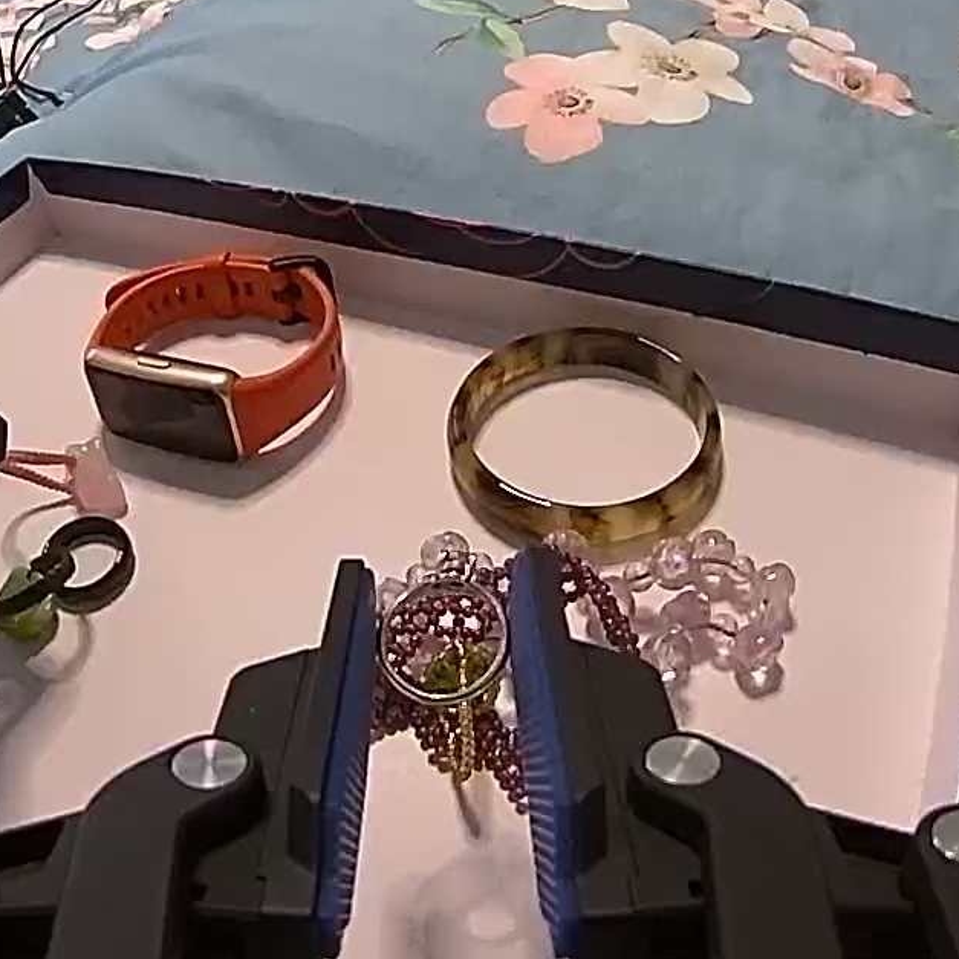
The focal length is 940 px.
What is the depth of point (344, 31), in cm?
52.1
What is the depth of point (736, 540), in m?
0.190
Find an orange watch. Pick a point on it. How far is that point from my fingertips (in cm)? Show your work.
Where the fingertips would meet: pixel (444, 616), depth ≈ 12.9 cm
Orange watch: pixel (155, 398), depth ≈ 21.4 cm
Forward = object depth - fingertip depth = 21.4 - 12.9 = 8.5 cm
Right of the fingertips ≈ -6.7 cm
Down from the fingertips ≈ -2.7 cm
Total distance = √(forward² + right² + down²) = √(8.5² + (-6.7)² + (-2.7)²) = 11.2 cm
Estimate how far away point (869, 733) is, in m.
0.152
